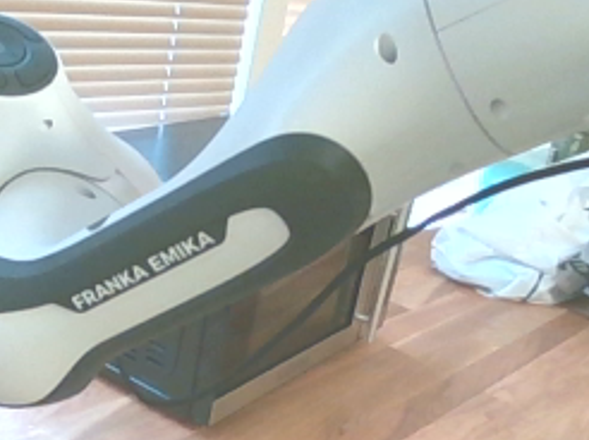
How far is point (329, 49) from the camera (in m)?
0.40
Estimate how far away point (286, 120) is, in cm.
39.6
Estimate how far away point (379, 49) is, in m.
0.38
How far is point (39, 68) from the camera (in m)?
0.51
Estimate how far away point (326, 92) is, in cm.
39.2
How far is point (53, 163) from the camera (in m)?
0.53
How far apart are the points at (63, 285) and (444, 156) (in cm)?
18.1
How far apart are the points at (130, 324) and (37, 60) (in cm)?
15.9
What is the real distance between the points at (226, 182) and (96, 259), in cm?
7.4
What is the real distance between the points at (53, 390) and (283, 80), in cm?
19.8
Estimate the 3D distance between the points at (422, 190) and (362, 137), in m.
0.04
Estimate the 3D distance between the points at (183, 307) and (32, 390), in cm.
10.2
